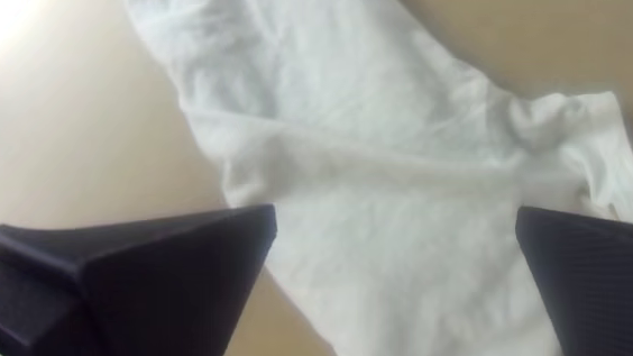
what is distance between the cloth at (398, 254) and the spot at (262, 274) 8.2cm
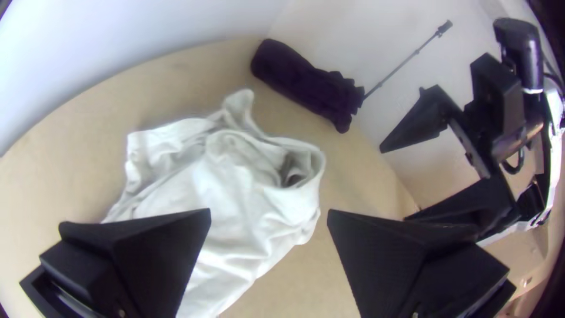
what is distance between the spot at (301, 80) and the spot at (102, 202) 41.1cm
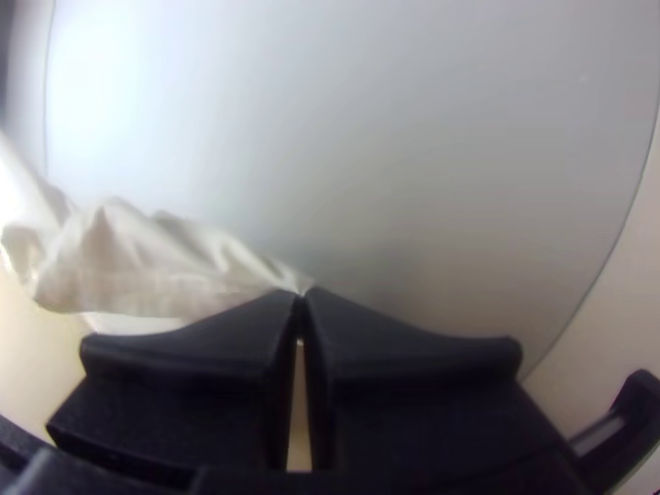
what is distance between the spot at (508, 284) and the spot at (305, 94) 59.6cm
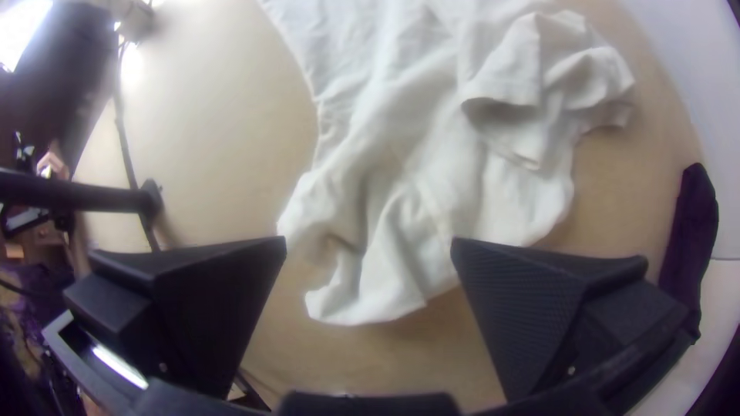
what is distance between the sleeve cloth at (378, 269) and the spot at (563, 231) 17.6cm
